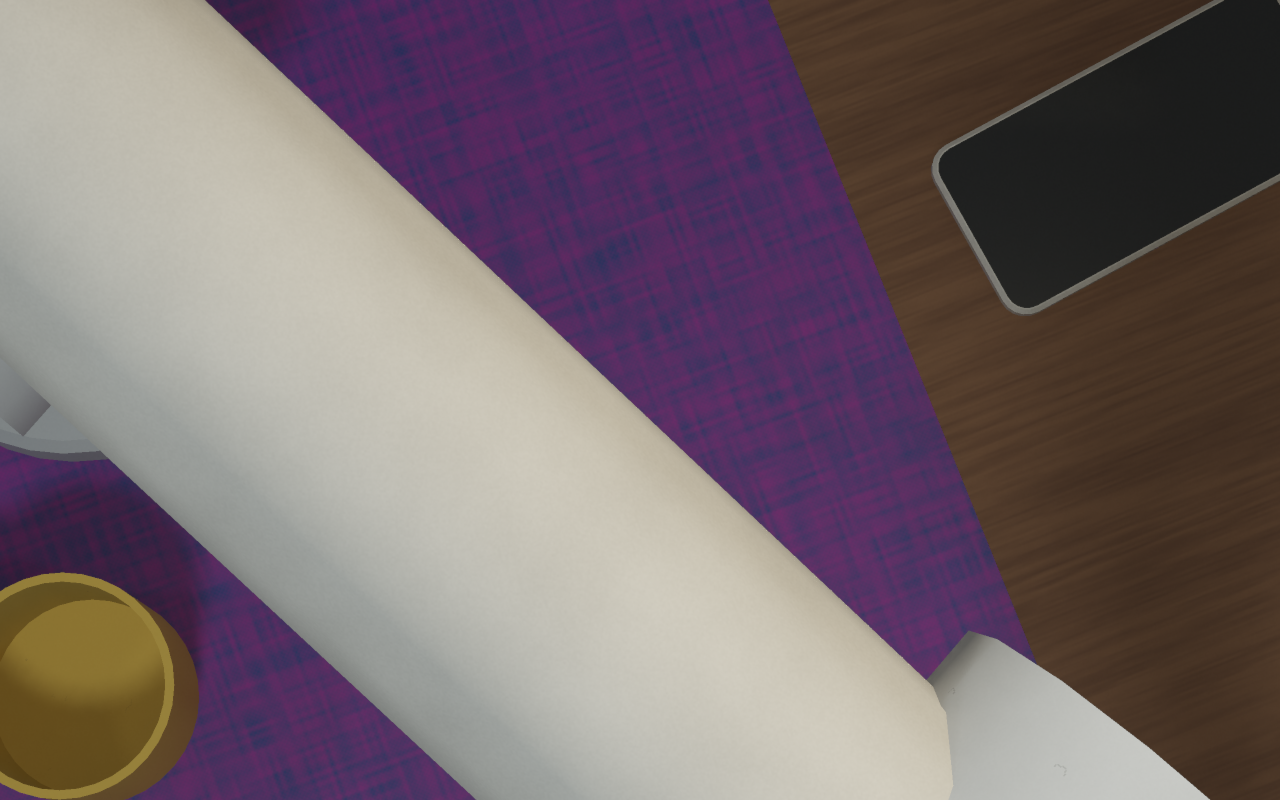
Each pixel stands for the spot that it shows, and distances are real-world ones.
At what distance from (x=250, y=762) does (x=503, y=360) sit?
2.243 feet

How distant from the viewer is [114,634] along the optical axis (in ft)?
4.81

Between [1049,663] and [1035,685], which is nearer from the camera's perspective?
[1035,685]

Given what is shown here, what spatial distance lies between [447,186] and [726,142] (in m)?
0.10

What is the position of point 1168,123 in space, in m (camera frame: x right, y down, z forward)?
(0.189, -0.099, 1.488)

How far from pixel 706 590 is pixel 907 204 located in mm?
699

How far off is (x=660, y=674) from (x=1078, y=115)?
722 mm

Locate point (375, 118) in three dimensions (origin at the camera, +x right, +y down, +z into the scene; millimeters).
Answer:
(-95, -101, 1494)

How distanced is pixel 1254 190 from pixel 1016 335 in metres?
0.10

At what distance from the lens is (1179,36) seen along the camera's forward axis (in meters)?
1.49

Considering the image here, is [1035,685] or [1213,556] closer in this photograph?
[1035,685]

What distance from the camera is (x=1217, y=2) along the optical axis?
4.900 ft

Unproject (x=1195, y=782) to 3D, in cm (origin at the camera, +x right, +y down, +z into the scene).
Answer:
(19.6, 13.5, 146.8)

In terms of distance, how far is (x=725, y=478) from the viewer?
1480 mm

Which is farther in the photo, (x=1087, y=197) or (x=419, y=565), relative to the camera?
(x=1087, y=197)

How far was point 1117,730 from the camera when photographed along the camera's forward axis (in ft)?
2.64

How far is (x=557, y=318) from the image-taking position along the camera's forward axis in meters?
1.49

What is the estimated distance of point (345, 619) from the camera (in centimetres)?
80.8

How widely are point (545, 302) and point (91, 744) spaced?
0.735 ft

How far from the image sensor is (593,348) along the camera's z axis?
1485 mm

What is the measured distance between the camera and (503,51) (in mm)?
1497
